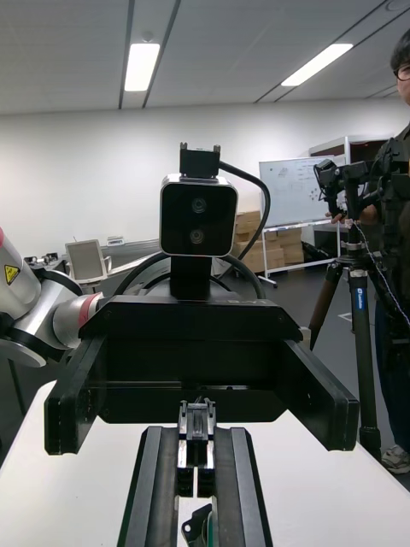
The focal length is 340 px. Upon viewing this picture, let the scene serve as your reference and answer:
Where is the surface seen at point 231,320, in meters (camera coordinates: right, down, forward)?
(0.017, 0.024, 0.176)

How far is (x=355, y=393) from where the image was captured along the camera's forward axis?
213.3cm

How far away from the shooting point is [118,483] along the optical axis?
0.634 m

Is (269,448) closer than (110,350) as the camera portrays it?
No

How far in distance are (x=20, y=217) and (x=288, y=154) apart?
436.7 centimetres

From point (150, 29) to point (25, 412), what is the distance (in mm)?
3665

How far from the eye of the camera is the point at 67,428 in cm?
11.0

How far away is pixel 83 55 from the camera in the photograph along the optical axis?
12.088 ft

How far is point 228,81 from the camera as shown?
4.683 metres

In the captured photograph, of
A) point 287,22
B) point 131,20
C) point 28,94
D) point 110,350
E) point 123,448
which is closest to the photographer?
point 110,350

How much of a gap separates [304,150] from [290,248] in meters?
1.801

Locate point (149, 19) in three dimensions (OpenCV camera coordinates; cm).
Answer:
(-49.4, -246.4, 320.3)

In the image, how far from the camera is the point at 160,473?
8.4cm

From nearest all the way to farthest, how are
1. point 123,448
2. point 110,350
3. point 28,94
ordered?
point 110,350 → point 123,448 → point 28,94

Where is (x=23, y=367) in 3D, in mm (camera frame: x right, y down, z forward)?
(-1647, 864, 3106)

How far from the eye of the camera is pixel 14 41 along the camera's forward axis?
3301 mm

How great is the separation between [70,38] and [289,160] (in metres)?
3.003

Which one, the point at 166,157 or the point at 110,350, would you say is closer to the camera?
the point at 110,350

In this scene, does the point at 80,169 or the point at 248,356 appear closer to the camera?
the point at 248,356

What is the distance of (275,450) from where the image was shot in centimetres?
67.4

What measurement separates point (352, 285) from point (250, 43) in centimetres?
390.1

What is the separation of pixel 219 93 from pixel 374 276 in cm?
496.3

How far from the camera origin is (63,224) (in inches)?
197.83
